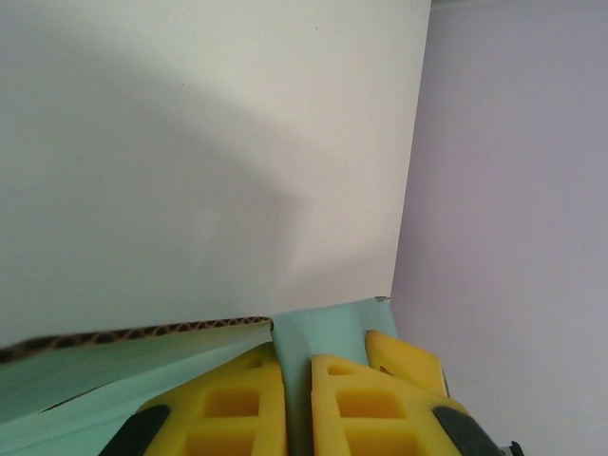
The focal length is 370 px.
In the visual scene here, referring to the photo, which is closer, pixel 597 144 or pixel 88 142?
pixel 88 142

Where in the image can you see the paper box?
[329, 318]

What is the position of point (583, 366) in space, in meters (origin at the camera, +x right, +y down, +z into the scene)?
(0.430, 0.210, 0.560)

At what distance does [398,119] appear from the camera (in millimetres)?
553

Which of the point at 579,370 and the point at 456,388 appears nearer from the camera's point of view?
the point at 579,370

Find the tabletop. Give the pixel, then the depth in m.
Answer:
(191, 142), 0.219 m

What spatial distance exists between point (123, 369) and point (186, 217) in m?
0.092

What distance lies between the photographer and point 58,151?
0.515 feet

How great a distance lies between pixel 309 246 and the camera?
366 millimetres

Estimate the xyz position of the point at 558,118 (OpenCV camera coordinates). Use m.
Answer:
(0.398, -0.169, 0.569)

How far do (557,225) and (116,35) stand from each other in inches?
25.04

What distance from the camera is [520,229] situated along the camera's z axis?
60.0cm

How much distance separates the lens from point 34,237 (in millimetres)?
154

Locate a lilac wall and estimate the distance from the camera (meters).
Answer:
(513, 191), 0.603 meters

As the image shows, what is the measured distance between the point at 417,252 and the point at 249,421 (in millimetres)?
665

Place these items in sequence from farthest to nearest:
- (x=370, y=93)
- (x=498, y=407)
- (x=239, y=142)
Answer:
(x=498, y=407) → (x=370, y=93) → (x=239, y=142)

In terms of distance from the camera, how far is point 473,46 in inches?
24.76

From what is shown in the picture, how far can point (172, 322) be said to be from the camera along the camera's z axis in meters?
0.227

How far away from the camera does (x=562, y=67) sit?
565 mm

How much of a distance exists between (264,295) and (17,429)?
0.177 metres
